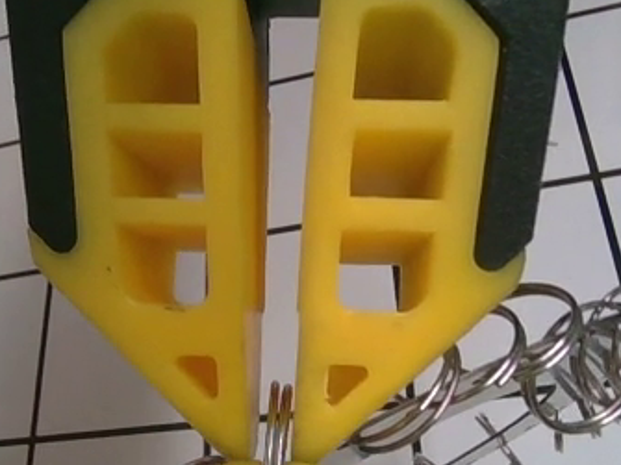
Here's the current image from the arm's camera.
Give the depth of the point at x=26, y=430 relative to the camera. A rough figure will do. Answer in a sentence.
Along the camera's viewing axis, the point at x=26, y=430 is 38 cm out.
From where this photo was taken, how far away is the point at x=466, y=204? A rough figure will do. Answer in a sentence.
The point at x=466, y=204 appears at a camera distance of 9 cm.
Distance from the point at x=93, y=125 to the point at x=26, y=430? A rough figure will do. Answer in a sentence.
The straight-line distance between the point at x=26, y=430 and the point at x=93, y=125 is 34 cm.
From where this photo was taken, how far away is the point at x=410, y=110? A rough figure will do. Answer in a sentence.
Looking through the camera, the point at x=410, y=110 is about 8 cm away.
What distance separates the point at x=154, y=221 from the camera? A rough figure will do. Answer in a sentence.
By my estimate, the point at x=154, y=221 is 9 cm from the camera.
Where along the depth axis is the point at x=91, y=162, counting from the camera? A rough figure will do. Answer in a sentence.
Relative to the camera, the point at x=91, y=162 sits at a depth of 8 cm.
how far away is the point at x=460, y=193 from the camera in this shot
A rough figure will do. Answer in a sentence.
The point at x=460, y=193 has a depth from the camera of 9 cm.
